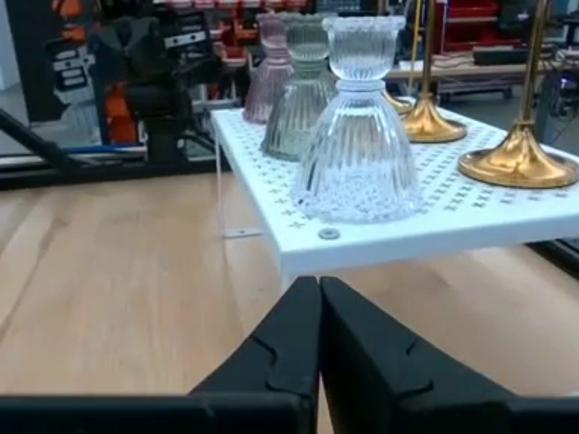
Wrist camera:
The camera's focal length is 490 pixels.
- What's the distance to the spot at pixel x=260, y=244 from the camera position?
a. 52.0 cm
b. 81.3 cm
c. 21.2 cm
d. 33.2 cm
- a
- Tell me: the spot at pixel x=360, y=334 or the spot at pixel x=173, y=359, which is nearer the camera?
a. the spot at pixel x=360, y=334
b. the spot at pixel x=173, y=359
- a
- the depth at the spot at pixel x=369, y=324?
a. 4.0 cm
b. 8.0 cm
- b
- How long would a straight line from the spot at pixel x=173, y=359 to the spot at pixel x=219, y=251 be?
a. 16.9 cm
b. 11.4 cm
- a
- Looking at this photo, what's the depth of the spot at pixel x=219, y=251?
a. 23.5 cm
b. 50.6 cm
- b
